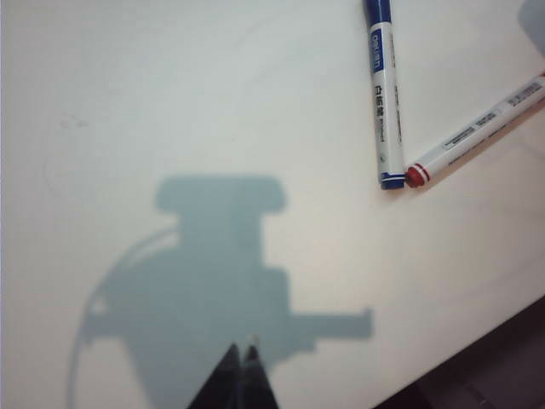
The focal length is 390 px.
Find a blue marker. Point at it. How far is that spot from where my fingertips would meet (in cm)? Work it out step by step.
Where the fingertips would meet: at (241, 360), depth ≈ 9.5 cm
Blue marker: at (383, 95), depth ≈ 26.5 cm
Forward = object depth - fingertip depth = 26.5 - 9.5 = 17.0 cm
Right of the fingertips ≈ 8.0 cm
Down from the fingertips ≈ -11.3 cm
Total distance = sqrt(forward^2 + right^2 + down^2) = sqrt(17.0^2 + 8.0^2 + (-11.3)^2) = 21.9 cm
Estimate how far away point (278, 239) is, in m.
0.27
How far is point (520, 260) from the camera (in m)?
0.26
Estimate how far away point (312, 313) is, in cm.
26.7
